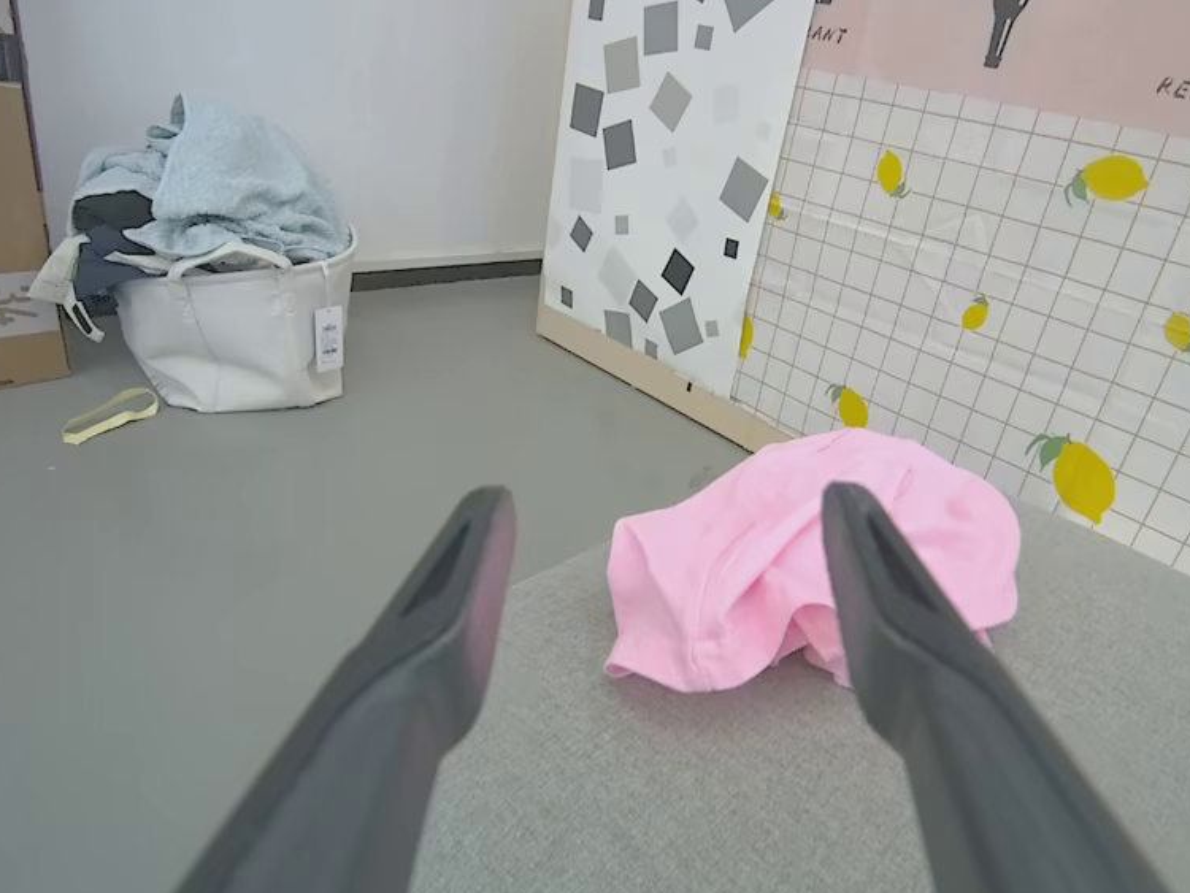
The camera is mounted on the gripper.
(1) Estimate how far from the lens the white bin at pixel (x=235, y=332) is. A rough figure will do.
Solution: 1.2 metres
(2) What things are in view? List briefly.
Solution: Gripper fingers, crumpled cloth, full laundry basket, cardboard box, yellow loop, patterned panels
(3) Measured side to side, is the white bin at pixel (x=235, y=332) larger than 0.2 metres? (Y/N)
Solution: Y
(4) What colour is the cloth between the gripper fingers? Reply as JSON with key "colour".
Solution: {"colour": "pink"}
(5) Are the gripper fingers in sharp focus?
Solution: No, they're blurry
